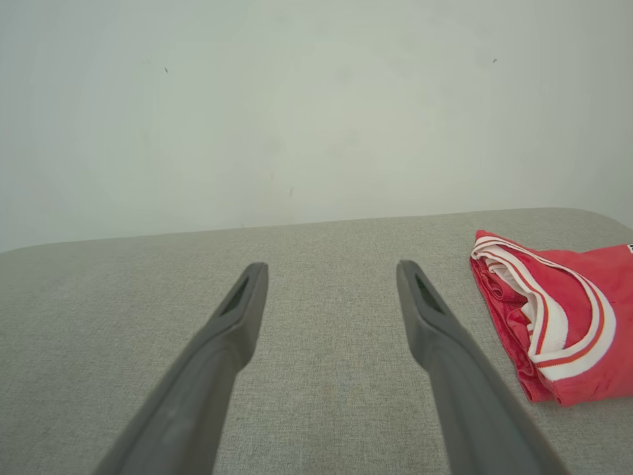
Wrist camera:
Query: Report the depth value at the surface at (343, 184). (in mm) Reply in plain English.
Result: The depth of the surface at (343, 184) is 645 mm.
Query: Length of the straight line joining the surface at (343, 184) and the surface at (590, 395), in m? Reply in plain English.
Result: The actual distance between the surface at (343, 184) and the surface at (590, 395) is close to 0.531 m.
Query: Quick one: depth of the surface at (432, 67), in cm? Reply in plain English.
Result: The camera sees the surface at (432, 67) at a depth of 54.4 cm.
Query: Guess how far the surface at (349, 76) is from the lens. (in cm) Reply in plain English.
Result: In camera coordinates, the surface at (349, 76) has a depth of 56.7 cm.
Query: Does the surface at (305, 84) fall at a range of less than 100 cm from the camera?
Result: Yep
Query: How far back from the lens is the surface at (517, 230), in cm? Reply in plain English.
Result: From the lens, the surface at (517, 230) is about 38.8 cm away.
